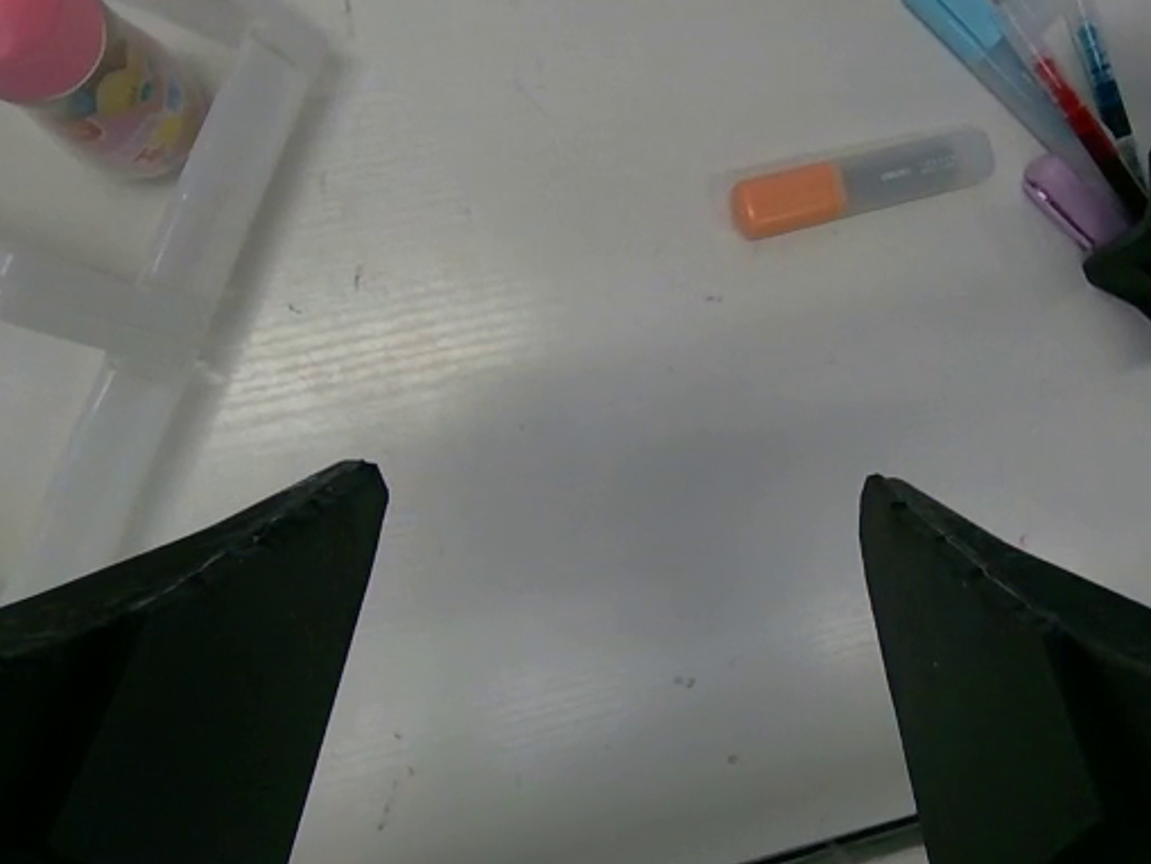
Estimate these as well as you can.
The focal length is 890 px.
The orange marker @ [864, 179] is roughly 25 millimetres across.
